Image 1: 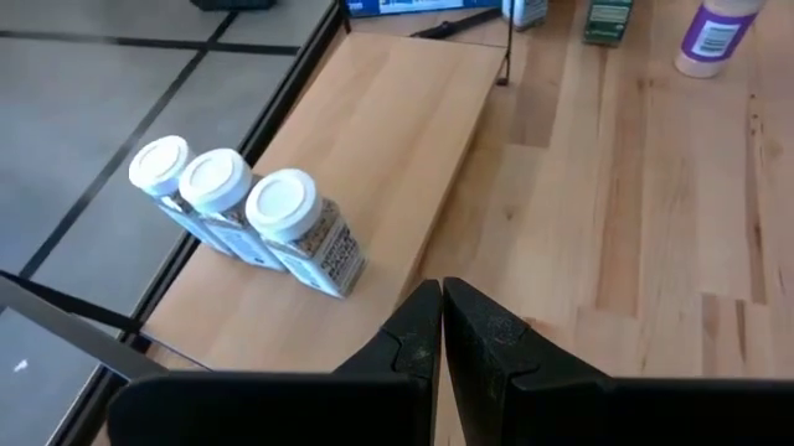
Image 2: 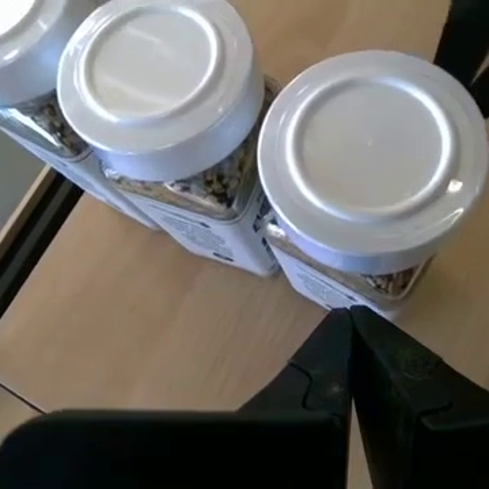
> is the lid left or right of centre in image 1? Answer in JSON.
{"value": "left"}
